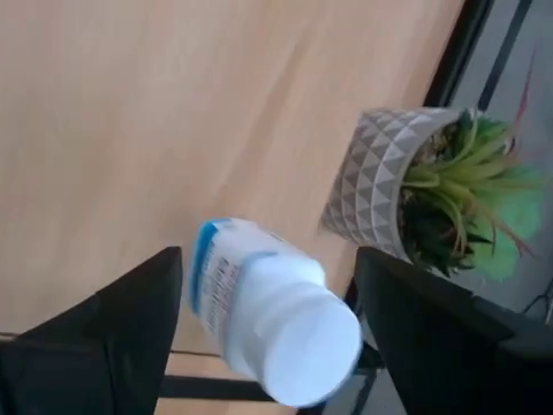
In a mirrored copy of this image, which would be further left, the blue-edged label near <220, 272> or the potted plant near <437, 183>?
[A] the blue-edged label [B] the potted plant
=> B
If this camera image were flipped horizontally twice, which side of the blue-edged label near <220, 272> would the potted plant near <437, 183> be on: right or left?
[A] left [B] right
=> B
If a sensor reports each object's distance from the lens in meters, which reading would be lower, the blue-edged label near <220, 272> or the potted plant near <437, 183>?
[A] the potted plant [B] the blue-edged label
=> B
